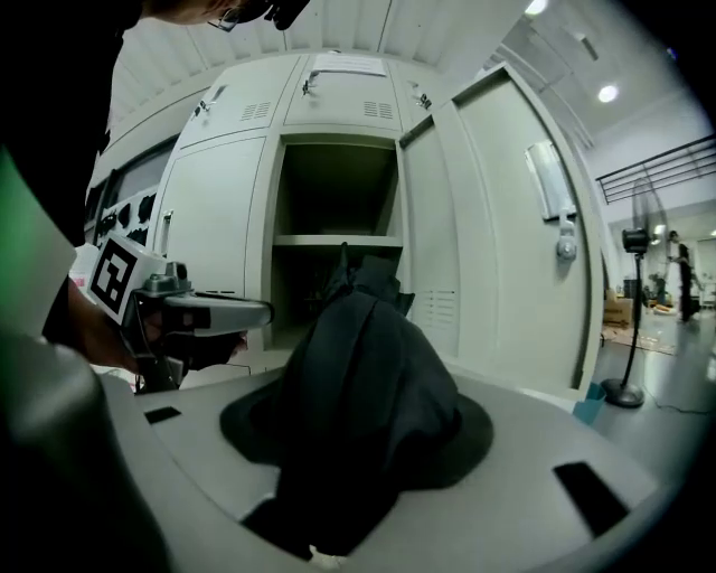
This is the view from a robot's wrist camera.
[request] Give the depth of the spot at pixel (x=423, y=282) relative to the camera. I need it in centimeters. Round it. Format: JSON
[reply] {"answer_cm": 27}
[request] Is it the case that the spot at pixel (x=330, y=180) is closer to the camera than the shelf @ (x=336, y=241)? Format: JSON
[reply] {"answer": false}
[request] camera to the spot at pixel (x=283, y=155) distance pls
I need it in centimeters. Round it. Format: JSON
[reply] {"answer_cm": 28}
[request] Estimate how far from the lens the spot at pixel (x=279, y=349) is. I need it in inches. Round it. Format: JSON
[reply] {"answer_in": 10}
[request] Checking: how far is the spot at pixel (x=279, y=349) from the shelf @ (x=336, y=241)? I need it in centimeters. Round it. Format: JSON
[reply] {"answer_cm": 23}
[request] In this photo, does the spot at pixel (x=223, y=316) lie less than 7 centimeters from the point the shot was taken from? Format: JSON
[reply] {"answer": false}
